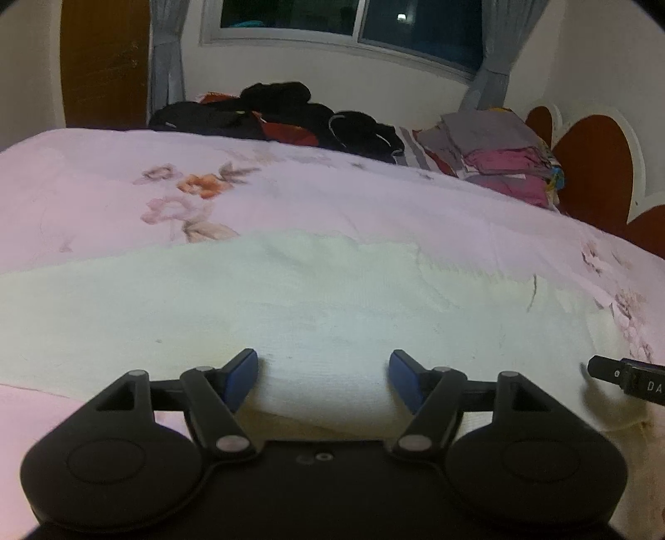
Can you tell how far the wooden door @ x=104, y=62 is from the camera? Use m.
1.243 meters
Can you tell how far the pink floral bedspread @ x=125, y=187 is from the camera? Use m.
0.274 meters
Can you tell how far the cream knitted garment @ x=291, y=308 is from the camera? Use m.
0.207 meters
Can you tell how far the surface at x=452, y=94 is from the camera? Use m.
1.484 meters
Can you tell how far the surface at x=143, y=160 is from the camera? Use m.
0.320 meters
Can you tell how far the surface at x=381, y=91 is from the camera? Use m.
1.521 meters
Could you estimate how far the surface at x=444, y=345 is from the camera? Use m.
0.203 meters
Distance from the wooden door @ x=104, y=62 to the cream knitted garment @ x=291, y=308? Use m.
2.298 meters
